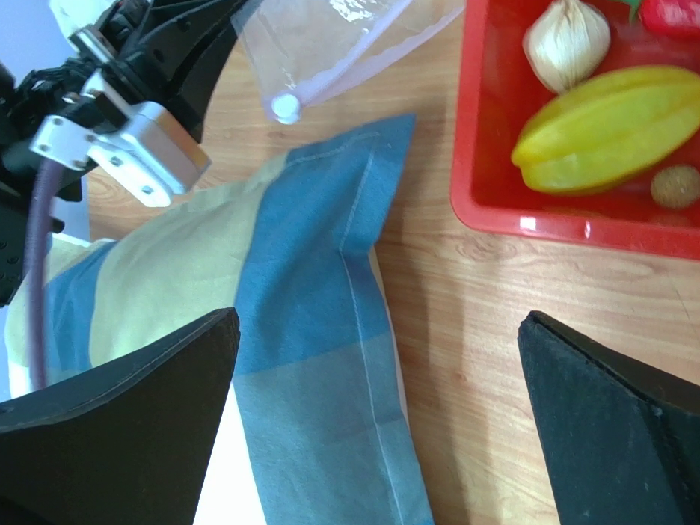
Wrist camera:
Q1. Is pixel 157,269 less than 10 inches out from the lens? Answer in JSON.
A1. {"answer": false}

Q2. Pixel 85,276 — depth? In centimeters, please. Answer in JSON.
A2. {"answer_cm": 45.9}

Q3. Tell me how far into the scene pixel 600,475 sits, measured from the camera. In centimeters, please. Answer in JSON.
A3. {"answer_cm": 9.1}

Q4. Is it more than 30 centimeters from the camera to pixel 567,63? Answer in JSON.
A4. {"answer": false}

